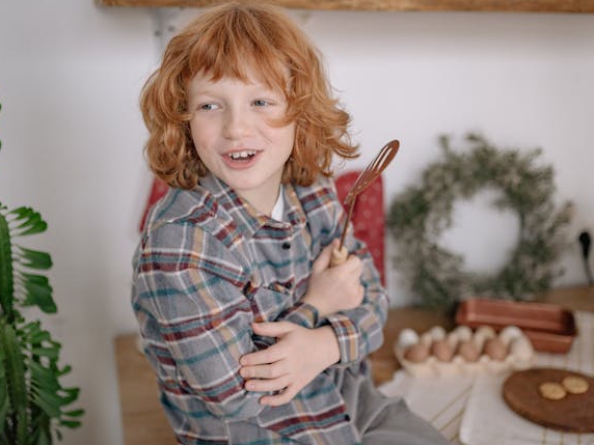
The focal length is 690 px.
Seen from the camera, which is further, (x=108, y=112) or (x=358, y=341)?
(x=108, y=112)

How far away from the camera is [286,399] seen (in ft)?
3.14

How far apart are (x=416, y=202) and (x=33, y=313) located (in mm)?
877

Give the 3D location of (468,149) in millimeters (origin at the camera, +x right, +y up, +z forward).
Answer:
(411, 174, 1644)

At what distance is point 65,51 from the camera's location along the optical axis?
1368 millimetres

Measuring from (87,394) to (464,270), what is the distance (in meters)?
0.94

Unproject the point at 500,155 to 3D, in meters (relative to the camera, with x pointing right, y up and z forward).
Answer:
(0.47, 0.15, 1.57)

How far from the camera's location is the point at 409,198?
159 cm

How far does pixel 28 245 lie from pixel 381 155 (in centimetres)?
84

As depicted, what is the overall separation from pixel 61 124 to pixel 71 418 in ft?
2.14

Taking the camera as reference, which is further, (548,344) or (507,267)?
(507,267)

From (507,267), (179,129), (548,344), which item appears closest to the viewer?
(179,129)

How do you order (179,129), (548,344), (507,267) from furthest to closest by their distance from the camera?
1. (507,267)
2. (548,344)
3. (179,129)

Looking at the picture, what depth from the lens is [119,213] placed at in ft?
4.91

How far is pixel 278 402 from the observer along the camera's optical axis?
3.12ft

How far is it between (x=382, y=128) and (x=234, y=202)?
675 millimetres

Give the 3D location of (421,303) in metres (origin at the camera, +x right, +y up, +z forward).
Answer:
(0.30, -0.20, 1.66)

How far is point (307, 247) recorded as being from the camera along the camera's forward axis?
1.09 m

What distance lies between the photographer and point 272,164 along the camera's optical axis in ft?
3.17

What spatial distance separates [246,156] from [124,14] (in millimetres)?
611

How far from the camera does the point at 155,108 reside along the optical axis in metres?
0.99

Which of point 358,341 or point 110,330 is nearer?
point 358,341

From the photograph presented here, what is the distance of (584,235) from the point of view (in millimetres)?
1763
